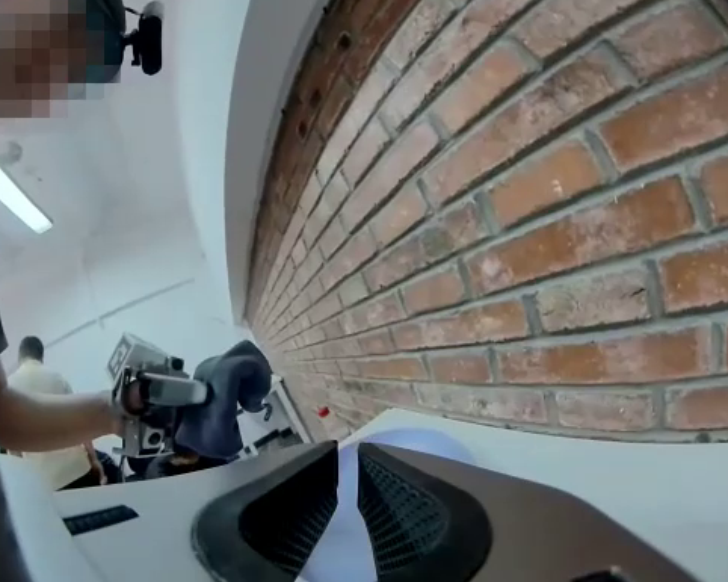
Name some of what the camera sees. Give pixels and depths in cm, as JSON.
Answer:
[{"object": "plate", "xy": [425, 442], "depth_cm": 27.4}, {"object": "cloth", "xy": [224, 390], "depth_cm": 18.5}]

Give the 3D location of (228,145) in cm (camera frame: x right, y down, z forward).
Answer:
(-28.6, -33.2, 42.4)

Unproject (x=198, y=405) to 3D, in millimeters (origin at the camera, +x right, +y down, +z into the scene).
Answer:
(-169, 113, 178)

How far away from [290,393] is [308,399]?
20.97 inches

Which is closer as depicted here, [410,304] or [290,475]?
[290,475]

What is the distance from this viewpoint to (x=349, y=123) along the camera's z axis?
338 millimetres

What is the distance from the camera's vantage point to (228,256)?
0.899 meters

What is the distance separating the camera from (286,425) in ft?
7.271

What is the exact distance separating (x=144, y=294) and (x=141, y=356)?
2.774 meters

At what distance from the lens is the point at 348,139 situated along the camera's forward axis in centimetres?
35.4

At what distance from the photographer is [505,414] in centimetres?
25.9

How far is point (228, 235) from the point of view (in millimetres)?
758

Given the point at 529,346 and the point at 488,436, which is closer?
the point at 529,346

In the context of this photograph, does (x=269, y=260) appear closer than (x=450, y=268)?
No

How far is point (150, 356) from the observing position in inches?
8.45

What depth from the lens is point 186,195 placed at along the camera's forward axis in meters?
2.325

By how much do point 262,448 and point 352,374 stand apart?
2.324 metres

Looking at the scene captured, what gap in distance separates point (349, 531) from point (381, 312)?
0.344 metres
